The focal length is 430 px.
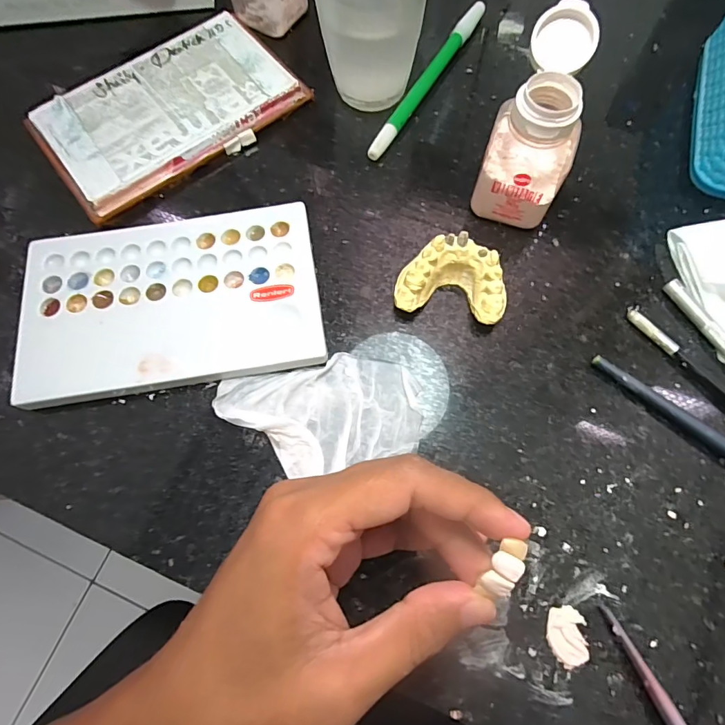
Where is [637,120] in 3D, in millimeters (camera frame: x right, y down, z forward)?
(172, -151, 269)

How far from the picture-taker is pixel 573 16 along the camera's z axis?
19.6 cm

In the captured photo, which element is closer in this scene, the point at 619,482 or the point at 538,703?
the point at 538,703

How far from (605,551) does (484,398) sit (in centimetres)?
8.6

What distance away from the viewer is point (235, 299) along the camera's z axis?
0.746ft

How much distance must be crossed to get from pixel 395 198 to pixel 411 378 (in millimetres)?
111

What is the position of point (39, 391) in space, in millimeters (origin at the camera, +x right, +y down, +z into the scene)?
(-158, 14, 215)

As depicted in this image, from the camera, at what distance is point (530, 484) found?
204 mm

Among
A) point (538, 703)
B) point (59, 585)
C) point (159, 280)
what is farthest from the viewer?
point (59, 585)

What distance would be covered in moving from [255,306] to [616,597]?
0.705 ft

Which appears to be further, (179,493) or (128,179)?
(128,179)

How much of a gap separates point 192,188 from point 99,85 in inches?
3.54

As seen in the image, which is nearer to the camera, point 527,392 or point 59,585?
point 527,392

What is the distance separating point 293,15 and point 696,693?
1.403ft

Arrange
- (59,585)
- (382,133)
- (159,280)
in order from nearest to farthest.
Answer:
(159,280) → (382,133) → (59,585)

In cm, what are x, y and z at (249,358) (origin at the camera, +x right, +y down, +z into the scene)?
(-5.7, -0.2, 22.0)

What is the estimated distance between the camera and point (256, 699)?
0.129m

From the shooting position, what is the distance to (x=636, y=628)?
0.183 m

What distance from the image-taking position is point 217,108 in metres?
0.263

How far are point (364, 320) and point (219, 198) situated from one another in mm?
118

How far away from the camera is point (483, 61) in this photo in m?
0.288

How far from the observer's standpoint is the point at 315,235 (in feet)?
0.819

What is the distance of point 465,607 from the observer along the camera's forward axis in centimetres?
14.4
